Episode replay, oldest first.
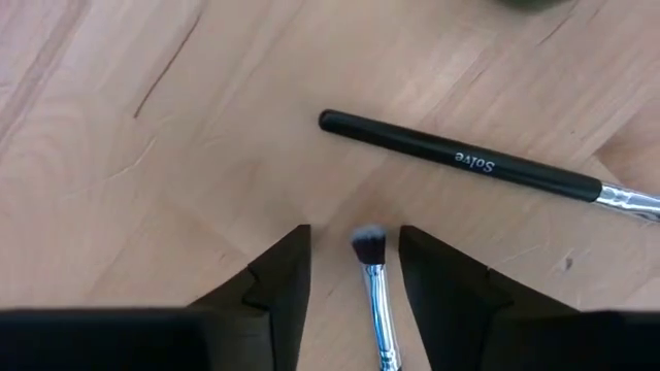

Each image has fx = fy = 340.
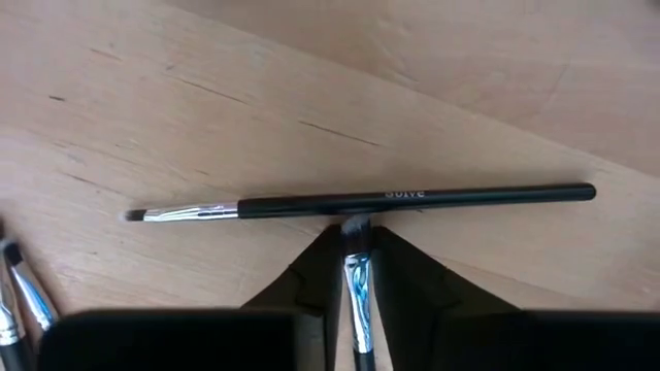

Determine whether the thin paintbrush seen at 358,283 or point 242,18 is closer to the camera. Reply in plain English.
Looks like point 242,18.
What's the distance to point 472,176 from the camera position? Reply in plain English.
It's 10.1 cm away.
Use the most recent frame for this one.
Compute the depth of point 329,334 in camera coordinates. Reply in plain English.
Looks like 6.3 cm.
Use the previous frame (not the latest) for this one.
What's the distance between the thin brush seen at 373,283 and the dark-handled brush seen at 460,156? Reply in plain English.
Straight line: 4.8 cm.
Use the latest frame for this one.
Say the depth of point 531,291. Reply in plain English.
About 11.7 cm from the camera.
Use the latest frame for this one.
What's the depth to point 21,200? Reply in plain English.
10.9 cm, roughly.
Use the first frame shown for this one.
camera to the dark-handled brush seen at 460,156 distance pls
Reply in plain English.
That's 9.4 cm.
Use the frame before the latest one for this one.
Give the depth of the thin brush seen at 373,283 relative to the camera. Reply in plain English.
The thin brush seen at 373,283 sits about 10.8 cm away.
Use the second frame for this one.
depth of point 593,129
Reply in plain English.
Depth: 9.4 cm.
